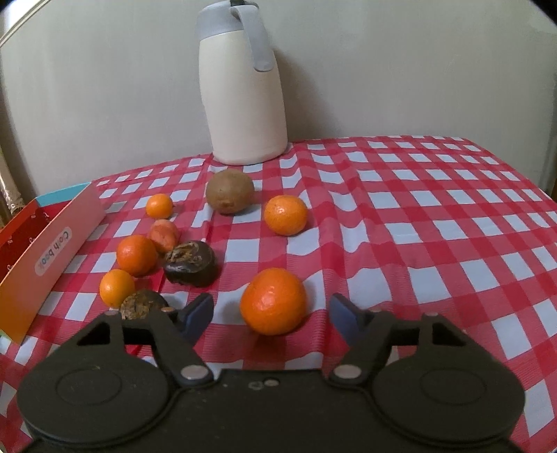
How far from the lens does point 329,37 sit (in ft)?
1.182

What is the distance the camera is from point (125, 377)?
0.048 m

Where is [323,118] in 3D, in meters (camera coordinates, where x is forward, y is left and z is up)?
(0.459, -0.099, 0.226)

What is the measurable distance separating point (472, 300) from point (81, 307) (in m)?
0.325

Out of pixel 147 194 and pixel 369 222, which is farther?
pixel 147 194

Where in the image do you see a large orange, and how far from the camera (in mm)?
(274,301), 137 mm

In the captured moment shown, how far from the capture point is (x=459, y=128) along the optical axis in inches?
17.42

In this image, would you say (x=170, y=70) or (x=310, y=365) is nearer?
(x=310, y=365)

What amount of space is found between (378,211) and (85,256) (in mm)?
332

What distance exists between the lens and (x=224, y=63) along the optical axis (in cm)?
28.8

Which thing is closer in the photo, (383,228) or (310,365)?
(310,365)

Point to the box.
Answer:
(41, 258)

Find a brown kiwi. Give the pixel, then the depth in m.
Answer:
(229, 191), 0.253 m

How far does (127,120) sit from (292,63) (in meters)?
0.352

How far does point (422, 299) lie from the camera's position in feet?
0.511

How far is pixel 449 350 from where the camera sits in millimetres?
57

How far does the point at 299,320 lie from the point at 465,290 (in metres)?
0.131

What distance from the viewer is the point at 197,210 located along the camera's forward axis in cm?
29.1

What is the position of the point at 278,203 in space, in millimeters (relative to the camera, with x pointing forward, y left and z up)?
(220, -6, 28)

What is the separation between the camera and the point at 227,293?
0.609ft
